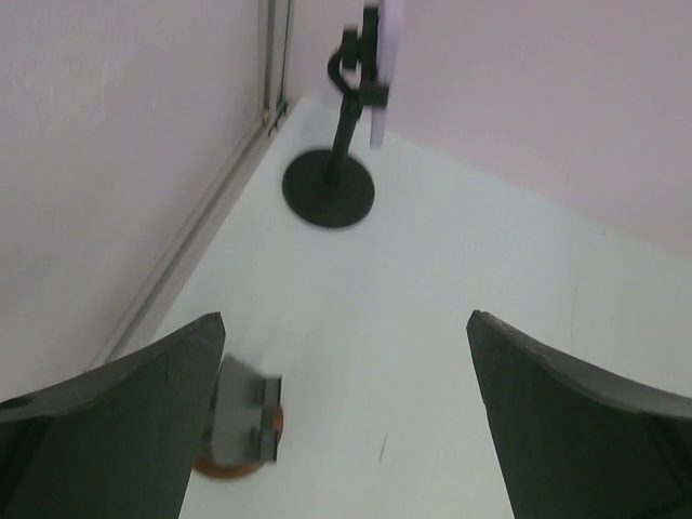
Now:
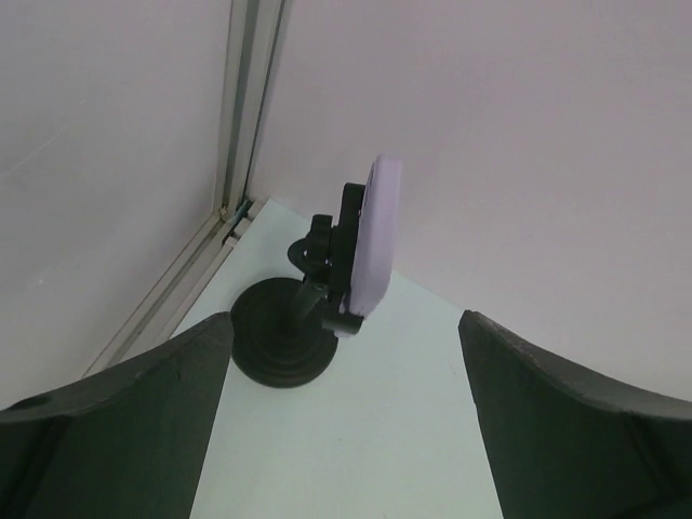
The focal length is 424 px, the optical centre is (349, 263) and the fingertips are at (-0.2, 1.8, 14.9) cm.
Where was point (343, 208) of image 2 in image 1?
[364, 22]
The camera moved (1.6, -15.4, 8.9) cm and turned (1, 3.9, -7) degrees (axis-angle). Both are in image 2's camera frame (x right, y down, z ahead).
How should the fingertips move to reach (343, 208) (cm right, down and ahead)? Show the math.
Match in image 1: (364, 22)
Lens distortion: small
With the camera's turn undone = (364, 22) rotated by (-1, -3.9, 7) degrees = (364, 34)
Parallax in y = 34 - 208 = -174 px
Pixels from centre = 34 - 263 = -229 px
Depth = (focal length * move down - pixels from centre * move ahead) / parallax = (424 * (-15.4) - (-229) * 8.9) / (-174) = (-6529.6 - (-2038.1)) / (-174) = -4491.5 / (-174) = 25.8 cm
Right of the camera = (x - centre x) * depth / focal length = (343 - 349) * 25.8 / 424 = -0.4 cm
Down from the camera = (y - centre y) * depth / focal length = (208 - 263) * 25.8 / 424 = -3.3 cm
From the fingertips = (right, down, depth) - fingertips = (-0.4, -3.3, 25.8) - (-0.2, 1.8, 14.9) = (-0.2, -5.1, 10.9) cm
If I closed now, would that point be between the fingertips? no
